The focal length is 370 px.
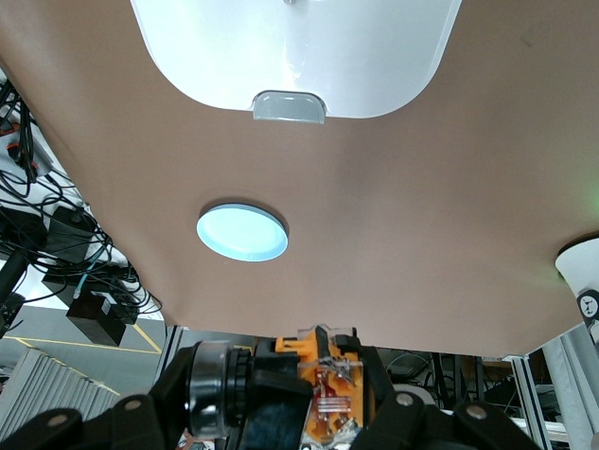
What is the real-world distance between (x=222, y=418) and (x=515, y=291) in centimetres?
91.2

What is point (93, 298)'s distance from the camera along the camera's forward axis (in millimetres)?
1032

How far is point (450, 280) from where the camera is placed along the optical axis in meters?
0.846

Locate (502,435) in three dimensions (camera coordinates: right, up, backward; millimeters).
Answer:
(52, -54, -92)

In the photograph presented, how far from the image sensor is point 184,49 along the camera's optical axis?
295 mm

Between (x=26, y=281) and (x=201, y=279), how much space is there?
1.798ft

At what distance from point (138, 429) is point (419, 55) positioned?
0.954ft

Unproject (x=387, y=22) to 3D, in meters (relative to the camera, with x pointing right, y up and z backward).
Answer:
(0.063, 0.146, -0.261)

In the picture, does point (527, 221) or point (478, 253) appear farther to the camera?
point (478, 253)

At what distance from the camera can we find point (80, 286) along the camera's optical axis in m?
0.962

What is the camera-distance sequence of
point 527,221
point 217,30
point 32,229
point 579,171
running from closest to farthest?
point 217,30
point 579,171
point 527,221
point 32,229

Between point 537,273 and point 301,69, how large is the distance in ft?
2.454

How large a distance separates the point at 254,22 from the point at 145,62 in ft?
0.885

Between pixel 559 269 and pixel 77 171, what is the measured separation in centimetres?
95.2

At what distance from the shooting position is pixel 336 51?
0.282 meters

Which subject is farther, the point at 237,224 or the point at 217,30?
the point at 237,224

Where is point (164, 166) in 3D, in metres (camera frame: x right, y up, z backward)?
(-0.233, 0.101, -0.632)

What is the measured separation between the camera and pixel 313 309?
3.431 ft

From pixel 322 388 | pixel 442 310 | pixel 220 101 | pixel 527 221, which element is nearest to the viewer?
pixel 322 388

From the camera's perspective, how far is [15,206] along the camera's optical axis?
0.794 metres

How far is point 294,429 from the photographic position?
12.8cm

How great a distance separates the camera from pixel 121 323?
1.165m

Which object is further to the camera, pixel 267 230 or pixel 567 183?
pixel 267 230
